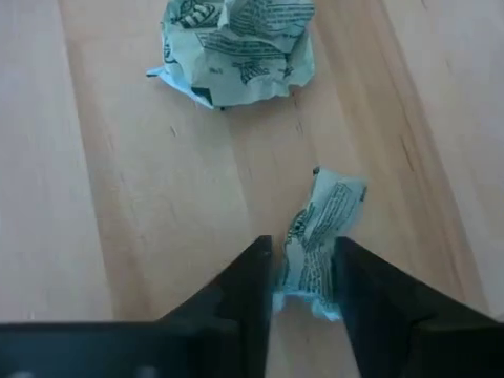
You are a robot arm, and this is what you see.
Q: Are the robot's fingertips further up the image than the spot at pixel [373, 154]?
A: no
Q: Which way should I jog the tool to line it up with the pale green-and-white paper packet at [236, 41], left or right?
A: left
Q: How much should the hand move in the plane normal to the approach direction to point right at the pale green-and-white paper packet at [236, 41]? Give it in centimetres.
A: 2.2 centimetres to the left / 6.3 centimetres up
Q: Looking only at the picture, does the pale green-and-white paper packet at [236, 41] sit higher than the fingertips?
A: yes
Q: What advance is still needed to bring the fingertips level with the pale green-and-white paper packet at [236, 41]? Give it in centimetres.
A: approximately 1.7 centimetres
